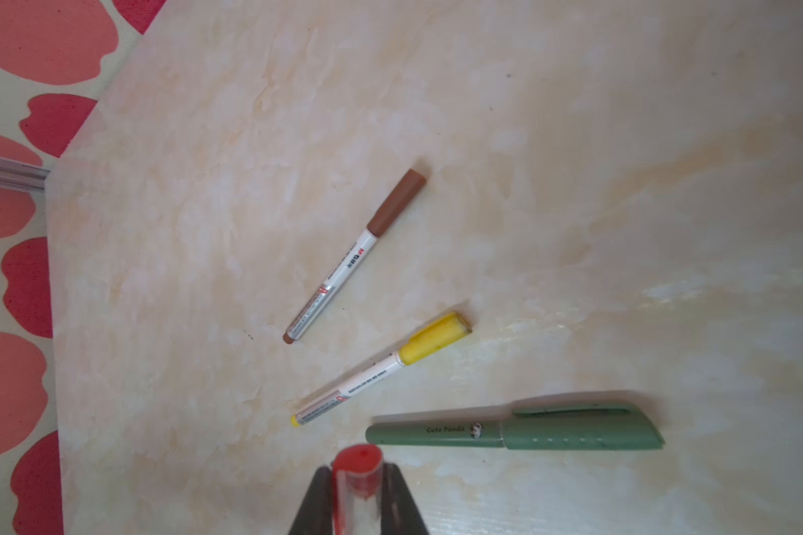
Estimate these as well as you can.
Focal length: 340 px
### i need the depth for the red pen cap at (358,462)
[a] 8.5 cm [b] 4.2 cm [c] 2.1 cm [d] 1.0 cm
a

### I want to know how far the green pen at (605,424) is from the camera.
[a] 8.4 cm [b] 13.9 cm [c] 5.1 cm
b

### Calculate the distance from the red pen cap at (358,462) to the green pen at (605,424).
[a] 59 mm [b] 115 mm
b

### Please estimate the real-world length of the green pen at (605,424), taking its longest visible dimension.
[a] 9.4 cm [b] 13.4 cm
b

